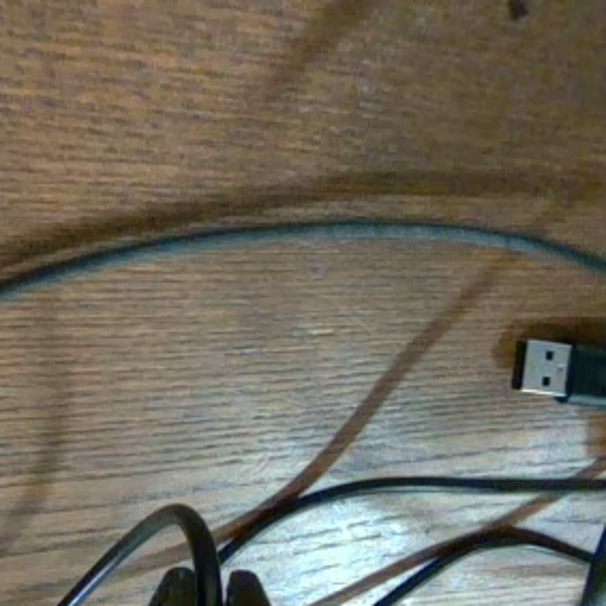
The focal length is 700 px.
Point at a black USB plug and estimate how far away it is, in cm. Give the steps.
Location: (583, 373)
Endpoints: (574, 401), (580, 345)
Size in pixels = sqrt((580 - 574)**2 + (401 - 345)**2) = 56 px
Real size ~ 1.3 cm
Distance from the camera = focal length * real size / size in pixels = 700 * 1.3 / 56 = 16.2 cm
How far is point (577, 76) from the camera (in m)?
0.141
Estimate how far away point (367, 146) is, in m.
0.135
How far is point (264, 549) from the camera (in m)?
0.168
